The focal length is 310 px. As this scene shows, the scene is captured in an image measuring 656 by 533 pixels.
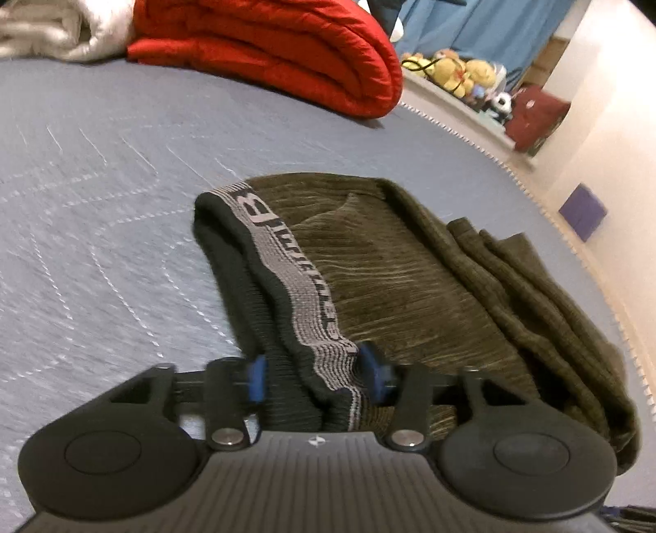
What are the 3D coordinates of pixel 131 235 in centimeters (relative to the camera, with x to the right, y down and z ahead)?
(-13.2, -2.8, 18.4)

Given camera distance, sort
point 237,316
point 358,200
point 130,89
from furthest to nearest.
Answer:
1. point 130,89
2. point 358,200
3. point 237,316

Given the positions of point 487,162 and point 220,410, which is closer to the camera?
point 220,410

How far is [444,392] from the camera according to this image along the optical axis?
8.9 cm

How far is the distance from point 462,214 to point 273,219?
39.9 centimetres

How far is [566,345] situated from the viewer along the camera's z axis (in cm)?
20.8

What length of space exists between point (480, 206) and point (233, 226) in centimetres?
55.9

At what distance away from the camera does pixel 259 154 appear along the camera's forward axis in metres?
0.332

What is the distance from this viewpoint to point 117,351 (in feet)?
0.433

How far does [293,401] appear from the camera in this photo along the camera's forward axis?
0.130 m

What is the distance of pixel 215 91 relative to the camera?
1.444 ft

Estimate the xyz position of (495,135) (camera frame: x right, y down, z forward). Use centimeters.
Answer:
(82.7, -65.4, 116.5)

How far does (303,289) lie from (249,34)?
1.816ft

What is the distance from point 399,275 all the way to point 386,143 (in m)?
0.445

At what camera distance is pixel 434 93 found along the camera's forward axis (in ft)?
3.423

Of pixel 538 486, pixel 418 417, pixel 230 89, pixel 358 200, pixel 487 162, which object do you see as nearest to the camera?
pixel 538 486

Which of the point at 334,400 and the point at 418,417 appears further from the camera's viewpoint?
the point at 334,400

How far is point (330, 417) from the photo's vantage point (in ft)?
0.411

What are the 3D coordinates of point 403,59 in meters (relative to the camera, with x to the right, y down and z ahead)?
(0.434, -1.129, 1.274)

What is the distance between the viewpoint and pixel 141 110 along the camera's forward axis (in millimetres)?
307

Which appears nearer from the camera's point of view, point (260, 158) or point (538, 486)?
point (538, 486)

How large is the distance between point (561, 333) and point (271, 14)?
24.93 inches

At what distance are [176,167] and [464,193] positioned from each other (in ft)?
1.818
